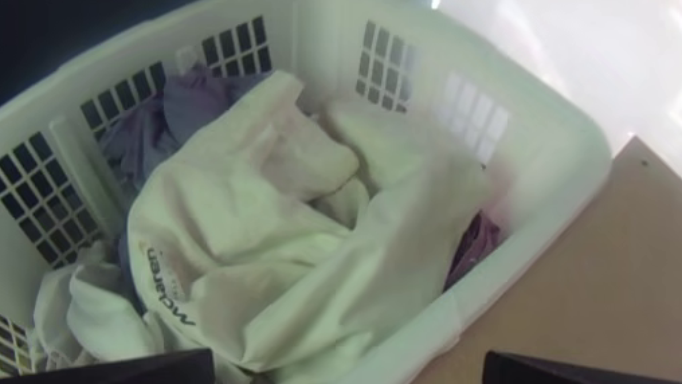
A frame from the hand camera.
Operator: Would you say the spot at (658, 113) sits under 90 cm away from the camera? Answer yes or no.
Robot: Yes
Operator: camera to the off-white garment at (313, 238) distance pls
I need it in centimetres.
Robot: Roughly 34.9 cm
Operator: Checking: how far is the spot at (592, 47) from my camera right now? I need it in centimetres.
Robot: Roughly 57.1 cm
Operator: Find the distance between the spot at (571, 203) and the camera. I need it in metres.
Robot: Roughly 0.297 m
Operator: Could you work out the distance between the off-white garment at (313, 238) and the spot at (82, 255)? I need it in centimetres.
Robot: Roughly 31.8 cm
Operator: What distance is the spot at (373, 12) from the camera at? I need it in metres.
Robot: Roughly 0.481 m
